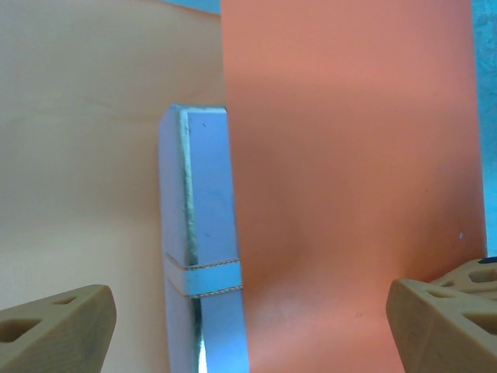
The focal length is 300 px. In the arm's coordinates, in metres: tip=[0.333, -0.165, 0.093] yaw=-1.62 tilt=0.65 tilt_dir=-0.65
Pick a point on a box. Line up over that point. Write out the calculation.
Box: pixel (200, 233)
Where the gripper would land: (234, 285)
Offset right in the image ≈ -0.012 m
Offset up in the image ≈ 0.017 m
Image right, in the arm's axes = (cos(yaw), sin(yaw)) = (cos(-1.62), sin(-1.62)) = (-0.049, -0.999)
Image up, in the arm's axes = (-sin(yaw), cos(yaw)) = (0.999, -0.049)
Move = offset right × image right + offset up × image up = -0.012 × (-0.049, -0.999) + 0.017 × (0.999, -0.049) = (0.018, 0.011) m
Goal = tip + move = (0.333, -0.165) + (0.018, 0.011) = (0.351, -0.154) m
Length of the move = √(0.018² + 0.011²) = 0.021 m
Lined up to begin with (within 0.02 m)? 0.021 ≥ 0.02, so no
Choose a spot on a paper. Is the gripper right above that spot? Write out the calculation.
Paper: pixel (349, 194)
Where the gripper would land: (234, 285)
Offset right in the image ≈ 0.047 m
Offset up in the image ≈ 0.032 m
Image right, in the arm's axes = (cos(yaw), sin(yaw)) = (cos(-1.62), sin(-1.62)) = (-0.049, -0.999)
Image up, in the arm's axes = (-sin(yaw), cos(yaw)) = (0.999, -0.049)
Move = offset right × image right + offset up × image up = 0.047 × (-0.049, -0.999) + 0.032 × (0.999, -0.049) = (0.030, -0.049) m
Goal = tip + move = (0.333, -0.165) + (0.030, -0.049) = (0.363, -0.214) m
Length of the move = √(0.030² + (-0.049)²) = 0.057 m
Lined up (within 0.02 m)? 0.057 ≥ 0.02, so no
